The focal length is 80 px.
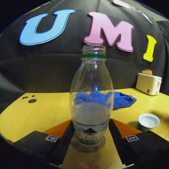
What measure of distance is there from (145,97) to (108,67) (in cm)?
35.4

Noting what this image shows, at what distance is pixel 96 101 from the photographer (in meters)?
0.084

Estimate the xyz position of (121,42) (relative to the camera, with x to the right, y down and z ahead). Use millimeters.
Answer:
(217, -303, 357)

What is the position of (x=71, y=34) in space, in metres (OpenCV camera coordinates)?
(-0.075, -0.289, 0.305)

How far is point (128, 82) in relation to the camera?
0.539m

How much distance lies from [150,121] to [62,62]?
47.9 cm

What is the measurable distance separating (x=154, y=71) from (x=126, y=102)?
642mm

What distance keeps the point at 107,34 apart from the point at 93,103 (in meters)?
0.442

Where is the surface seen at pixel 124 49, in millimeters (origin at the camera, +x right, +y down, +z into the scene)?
(251, -258, 387)

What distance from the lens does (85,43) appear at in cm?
34.2

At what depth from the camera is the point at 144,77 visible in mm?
460

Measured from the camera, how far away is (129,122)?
0.648ft

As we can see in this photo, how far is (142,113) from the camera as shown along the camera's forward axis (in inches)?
9.07

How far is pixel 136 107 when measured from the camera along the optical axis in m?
0.283

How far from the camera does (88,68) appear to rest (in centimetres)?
8.6

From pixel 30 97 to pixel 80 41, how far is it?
456 mm

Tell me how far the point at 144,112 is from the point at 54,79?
1.658ft

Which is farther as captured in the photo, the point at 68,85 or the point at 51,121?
the point at 68,85

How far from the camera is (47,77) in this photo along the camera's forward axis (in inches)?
15.87

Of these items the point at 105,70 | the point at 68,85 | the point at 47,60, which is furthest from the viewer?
the point at 68,85

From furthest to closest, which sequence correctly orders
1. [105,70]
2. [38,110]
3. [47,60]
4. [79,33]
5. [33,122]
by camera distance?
[47,60], [79,33], [38,110], [33,122], [105,70]

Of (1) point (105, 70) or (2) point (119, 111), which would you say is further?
(2) point (119, 111)
